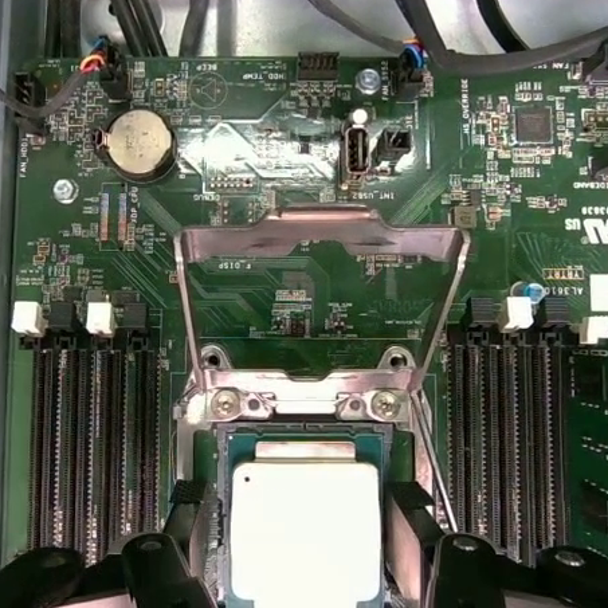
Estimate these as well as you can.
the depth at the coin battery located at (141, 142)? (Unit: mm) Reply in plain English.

From where the picture was taken, the coin battery located at (141, 142) is about 161 mm away.

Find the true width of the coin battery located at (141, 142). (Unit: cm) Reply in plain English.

From the image, the width of the coin battery located at (141, 142) is estimated at 2.2 cm.

